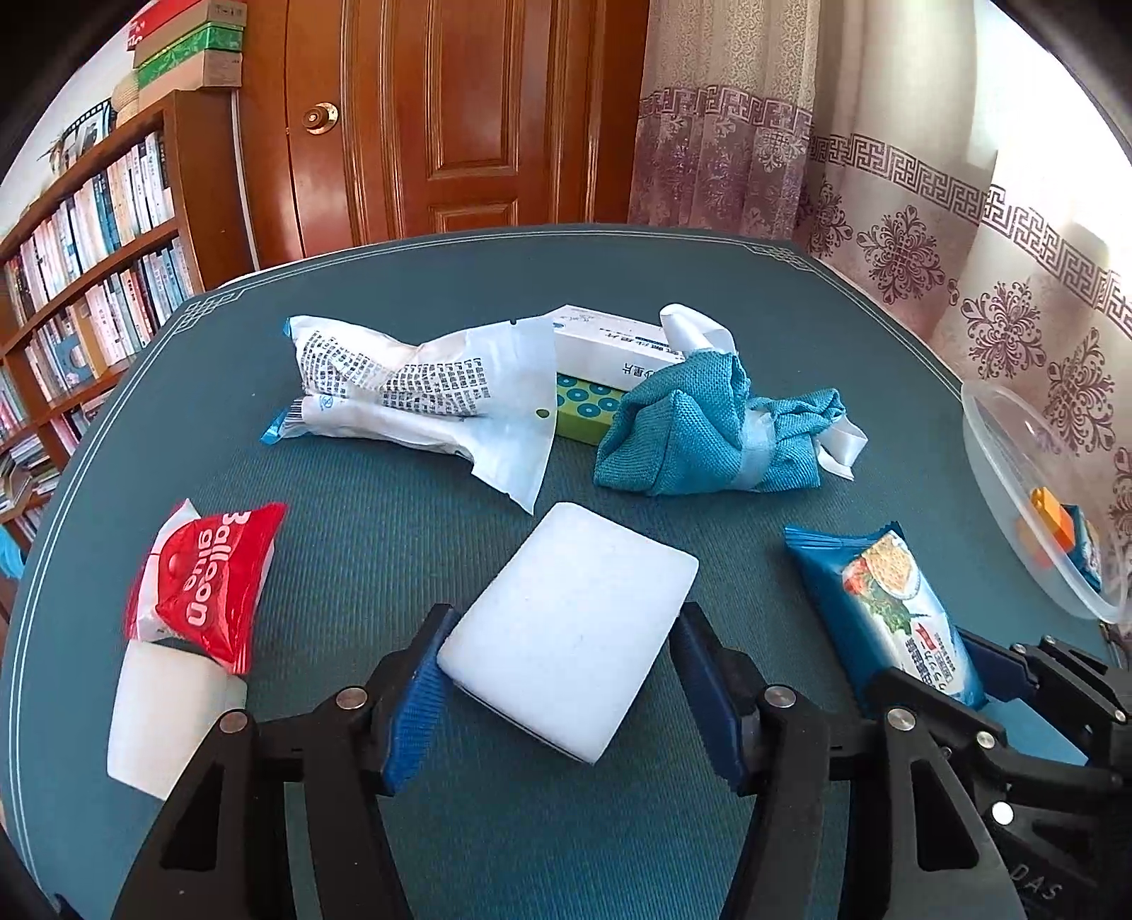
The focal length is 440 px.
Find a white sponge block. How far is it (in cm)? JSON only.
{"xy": [559, 643], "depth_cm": 9.7}
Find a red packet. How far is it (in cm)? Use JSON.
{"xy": [214, 567], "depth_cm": 10.8}
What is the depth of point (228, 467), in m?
0.169
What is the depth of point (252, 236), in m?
0.636
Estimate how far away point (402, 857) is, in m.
0.085
